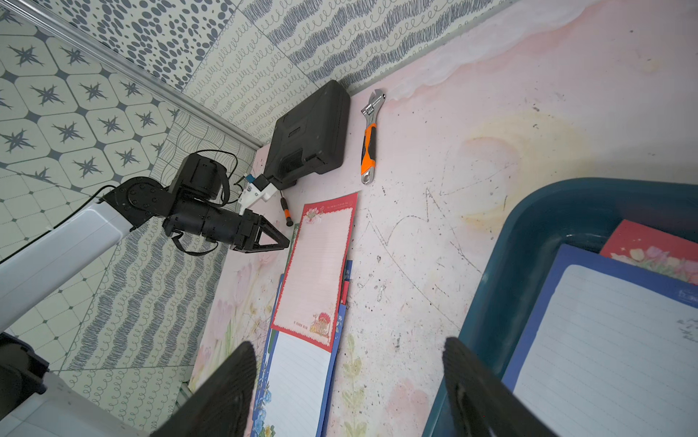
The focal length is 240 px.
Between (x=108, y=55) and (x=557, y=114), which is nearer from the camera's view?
(x=557, y=114)

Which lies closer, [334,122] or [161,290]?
[334,122]

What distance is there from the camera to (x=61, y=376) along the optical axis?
528 mm

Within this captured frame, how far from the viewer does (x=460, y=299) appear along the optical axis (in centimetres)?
28.5

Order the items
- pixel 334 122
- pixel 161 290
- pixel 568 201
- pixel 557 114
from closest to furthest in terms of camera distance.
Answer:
pixel 568 201 → pixel 557 114 → pixel 334 122 → pixel 161 290

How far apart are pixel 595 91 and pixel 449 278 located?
0.245m

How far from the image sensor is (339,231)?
0.454 metres

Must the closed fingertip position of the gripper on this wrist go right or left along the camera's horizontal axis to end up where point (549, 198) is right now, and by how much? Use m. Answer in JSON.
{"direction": "right", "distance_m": 0.169}

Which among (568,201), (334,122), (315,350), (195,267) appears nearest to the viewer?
(568,201)

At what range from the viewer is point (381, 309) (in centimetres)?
34.8

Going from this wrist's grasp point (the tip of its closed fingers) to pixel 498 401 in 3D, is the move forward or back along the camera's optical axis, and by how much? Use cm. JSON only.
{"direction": "back", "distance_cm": 3.1}

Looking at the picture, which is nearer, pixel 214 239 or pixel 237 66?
pixel 214 239

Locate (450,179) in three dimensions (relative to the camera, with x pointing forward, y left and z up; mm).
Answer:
(342, -147, 44)

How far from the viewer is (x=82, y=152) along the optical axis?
0.588 m

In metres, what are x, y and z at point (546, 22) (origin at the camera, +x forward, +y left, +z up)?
(0.324, -0.267, 0.236)

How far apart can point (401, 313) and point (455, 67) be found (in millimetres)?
371

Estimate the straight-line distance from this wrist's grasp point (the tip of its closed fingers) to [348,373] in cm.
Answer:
30.2

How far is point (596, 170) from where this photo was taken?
0.795 feet

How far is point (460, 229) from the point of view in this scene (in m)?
0.312

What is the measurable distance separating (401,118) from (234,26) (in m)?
0.402

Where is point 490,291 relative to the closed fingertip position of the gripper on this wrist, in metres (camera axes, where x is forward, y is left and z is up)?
(0.115, -0.124, -0.012)

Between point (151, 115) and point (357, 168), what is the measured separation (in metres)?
0.645

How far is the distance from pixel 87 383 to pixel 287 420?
1.713 feet

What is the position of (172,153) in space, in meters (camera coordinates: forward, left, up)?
(0.727, 0.517, 0.167)

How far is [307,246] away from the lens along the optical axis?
0.505m

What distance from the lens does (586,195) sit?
0.193 metres

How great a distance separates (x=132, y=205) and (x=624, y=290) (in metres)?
0.558
